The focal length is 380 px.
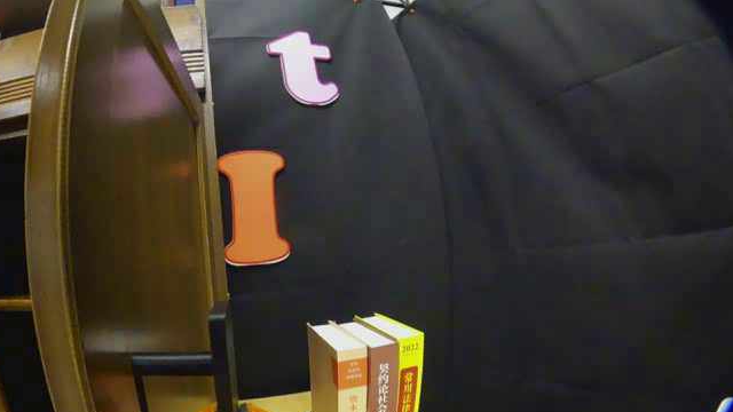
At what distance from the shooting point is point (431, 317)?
3.406 feet

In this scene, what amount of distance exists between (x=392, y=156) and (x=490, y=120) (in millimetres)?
328

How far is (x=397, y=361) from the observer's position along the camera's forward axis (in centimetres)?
46.1

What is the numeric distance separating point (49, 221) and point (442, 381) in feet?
3.832

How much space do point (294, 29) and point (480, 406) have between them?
1.436m

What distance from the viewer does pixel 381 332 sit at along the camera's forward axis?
1.717 feet

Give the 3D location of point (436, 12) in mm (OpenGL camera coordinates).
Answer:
(325, 771, -1148)

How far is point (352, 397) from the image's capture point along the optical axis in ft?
1.470

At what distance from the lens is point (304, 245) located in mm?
953

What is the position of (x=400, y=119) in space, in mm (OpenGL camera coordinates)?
(121, 305, -1140)

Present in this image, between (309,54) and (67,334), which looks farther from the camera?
(309,54)

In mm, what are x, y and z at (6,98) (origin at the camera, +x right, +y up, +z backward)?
(-400, 167, -257)

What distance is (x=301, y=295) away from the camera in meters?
0.927

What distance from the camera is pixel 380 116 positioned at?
1.119m

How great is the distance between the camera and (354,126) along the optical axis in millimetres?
1080

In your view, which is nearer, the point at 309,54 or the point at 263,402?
the point at 263,402

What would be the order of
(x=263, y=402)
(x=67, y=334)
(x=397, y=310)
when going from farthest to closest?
(x=397, y=310), (x=263, y=402), (x=67, y=334)

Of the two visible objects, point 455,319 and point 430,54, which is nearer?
point 455,319

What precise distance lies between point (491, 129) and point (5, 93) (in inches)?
42.83

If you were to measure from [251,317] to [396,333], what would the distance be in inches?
19.92

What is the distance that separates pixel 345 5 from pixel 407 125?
590mm

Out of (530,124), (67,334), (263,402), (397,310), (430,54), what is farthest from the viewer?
(430,54)

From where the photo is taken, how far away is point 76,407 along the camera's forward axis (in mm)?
69
